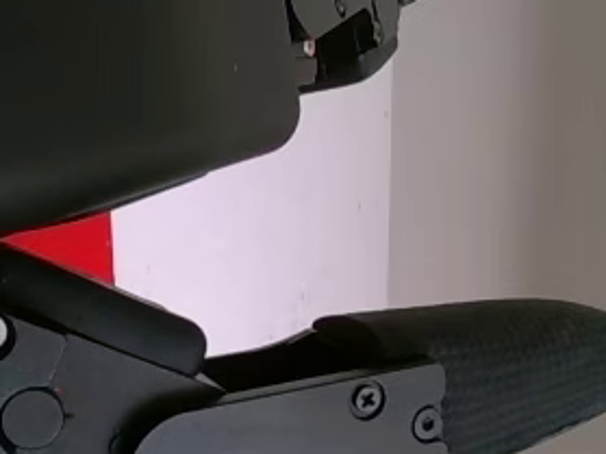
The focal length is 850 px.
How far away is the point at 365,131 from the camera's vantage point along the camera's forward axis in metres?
0.461

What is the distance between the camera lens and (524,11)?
455 millimetres

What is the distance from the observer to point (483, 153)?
0.475m

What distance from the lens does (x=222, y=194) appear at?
0.335m

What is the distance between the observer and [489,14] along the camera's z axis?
1.515 ft

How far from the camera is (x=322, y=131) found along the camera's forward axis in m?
0.413

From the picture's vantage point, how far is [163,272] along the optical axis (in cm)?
30.3

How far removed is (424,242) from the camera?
1.622ft

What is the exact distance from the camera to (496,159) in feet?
1.552
